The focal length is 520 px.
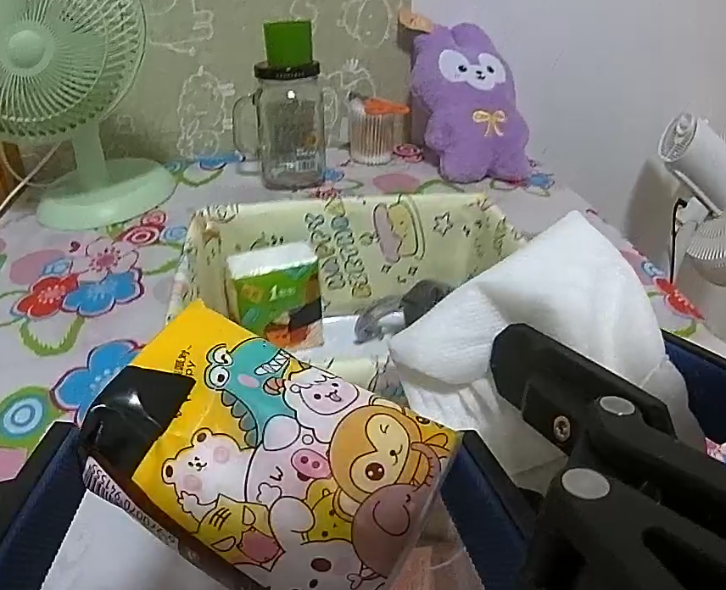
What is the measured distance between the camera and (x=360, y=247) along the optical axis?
34.1 cm

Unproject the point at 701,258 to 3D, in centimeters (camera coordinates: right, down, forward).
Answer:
(55.5, -5.6, 71.5)

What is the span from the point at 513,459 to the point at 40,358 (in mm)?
345

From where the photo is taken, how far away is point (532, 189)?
0.604 metres

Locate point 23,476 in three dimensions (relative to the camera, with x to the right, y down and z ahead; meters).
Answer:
(-0.062, 0.035, 0.079)

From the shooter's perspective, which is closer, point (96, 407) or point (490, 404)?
point (96, 407)

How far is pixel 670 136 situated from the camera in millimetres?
699

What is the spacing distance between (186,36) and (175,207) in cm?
23.8

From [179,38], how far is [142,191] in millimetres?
219

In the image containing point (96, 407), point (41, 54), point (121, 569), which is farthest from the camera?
point (41, 54)

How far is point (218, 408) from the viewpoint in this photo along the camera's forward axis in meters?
0.102

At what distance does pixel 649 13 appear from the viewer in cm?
67.8

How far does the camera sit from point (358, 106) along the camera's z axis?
62.3 cm

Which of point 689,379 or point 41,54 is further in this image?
point 41,54

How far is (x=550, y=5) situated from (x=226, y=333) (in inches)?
29.74

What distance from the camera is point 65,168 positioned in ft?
2.051

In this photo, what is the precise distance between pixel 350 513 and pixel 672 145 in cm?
81.9

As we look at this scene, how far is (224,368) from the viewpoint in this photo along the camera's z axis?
10.8cm

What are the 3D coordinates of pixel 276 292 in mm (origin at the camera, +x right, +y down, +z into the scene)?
(-51, -1, 304)

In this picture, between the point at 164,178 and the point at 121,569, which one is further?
the point at 164,178

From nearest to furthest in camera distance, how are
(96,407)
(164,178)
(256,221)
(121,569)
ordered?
(96,407) → (121,569) → (256,221) → (164,178)

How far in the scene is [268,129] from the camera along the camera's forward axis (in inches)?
21.08

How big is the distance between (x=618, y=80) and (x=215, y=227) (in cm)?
73.7
